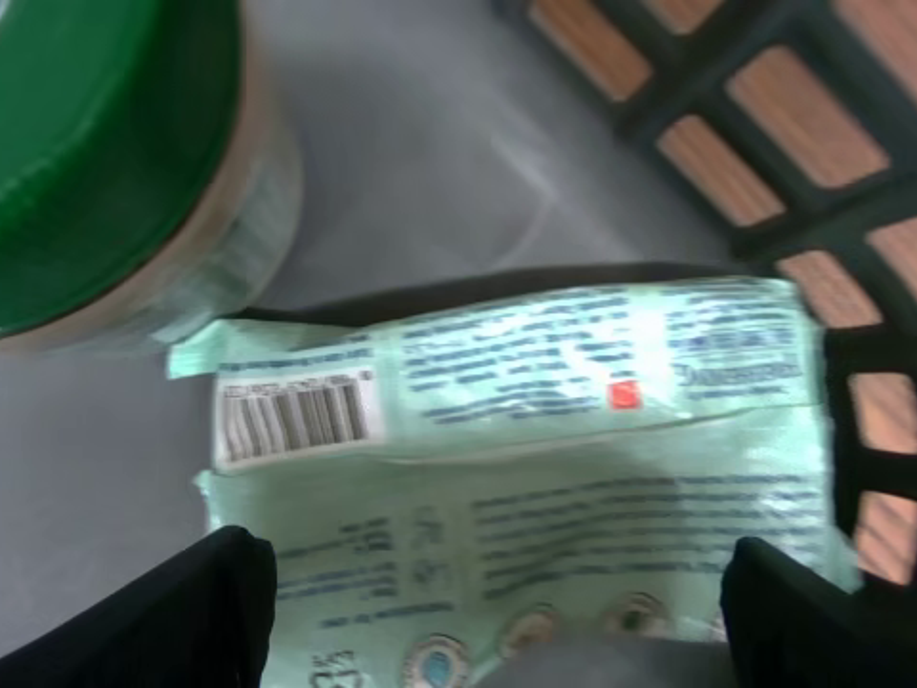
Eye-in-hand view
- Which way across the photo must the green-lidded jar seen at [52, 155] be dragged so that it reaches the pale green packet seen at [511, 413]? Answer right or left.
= right
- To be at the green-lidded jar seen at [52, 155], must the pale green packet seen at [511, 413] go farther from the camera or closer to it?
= closer
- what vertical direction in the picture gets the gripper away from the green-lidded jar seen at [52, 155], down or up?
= down
